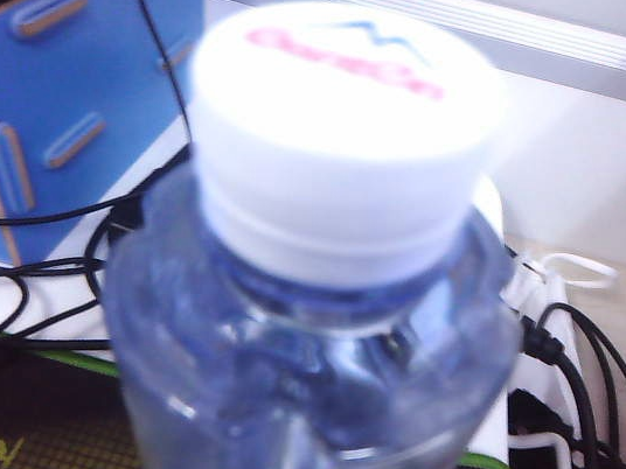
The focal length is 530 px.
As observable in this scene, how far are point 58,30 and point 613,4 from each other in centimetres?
30.5

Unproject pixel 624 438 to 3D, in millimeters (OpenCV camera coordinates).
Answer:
(176, 115, 297)

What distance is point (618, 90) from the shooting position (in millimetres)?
331

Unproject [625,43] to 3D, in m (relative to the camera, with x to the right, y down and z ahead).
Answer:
(0.192, -0.117, 0.317)

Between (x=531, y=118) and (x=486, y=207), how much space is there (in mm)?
70

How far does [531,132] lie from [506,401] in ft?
0.664

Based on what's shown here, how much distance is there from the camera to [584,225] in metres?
0.394

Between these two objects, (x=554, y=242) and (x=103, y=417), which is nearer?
(x=103, y=417)

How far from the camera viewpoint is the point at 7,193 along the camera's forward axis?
8.93 inches

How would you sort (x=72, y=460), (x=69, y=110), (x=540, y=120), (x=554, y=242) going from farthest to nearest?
(x=554, y=242)
(x=540, y=120)
(x=69, y=110)
(x=72, y=460)

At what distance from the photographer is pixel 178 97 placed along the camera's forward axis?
339 mm

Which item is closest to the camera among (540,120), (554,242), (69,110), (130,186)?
(69,110)

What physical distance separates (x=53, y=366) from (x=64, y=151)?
9.7 centimetres

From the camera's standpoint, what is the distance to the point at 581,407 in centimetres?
23.8

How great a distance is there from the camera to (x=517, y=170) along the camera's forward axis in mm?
383

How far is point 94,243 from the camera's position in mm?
262

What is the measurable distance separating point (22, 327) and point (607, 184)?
1.205 ft

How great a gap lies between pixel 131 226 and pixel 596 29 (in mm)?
298

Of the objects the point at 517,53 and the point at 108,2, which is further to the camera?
the point at 517,53

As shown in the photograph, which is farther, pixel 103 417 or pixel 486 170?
pixel 486 170

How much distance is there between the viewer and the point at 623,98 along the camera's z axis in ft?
1.093

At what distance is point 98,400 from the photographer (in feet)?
0.716

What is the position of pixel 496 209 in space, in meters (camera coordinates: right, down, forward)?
(0.125, -0.017, 0.357)
